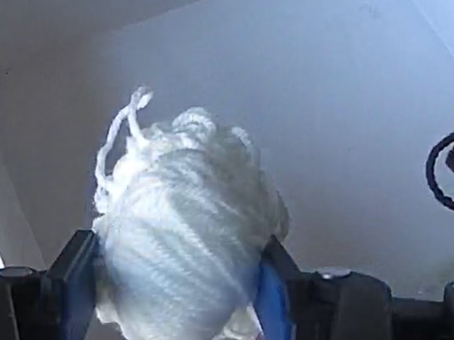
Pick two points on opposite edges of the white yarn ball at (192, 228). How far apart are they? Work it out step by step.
True size ≈ 3.7 cm
Opposite edges: (98, 215), (268, 240)
Size in the image = sqrt((268 - 98)^2 + (240 - 215)^2) = 172 px
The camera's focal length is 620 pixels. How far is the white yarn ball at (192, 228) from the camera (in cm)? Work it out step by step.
Depth = focal length * true size / size in the image = 620 * 3.7 / 172 = 13.3 cm
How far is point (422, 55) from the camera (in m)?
0.336
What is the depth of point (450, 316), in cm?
8.6
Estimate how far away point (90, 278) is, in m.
0.124
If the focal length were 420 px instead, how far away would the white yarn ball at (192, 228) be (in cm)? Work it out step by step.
Depth = focal length * true size / size in the image = 420 * 3.7 / 172 = 9.0 cm
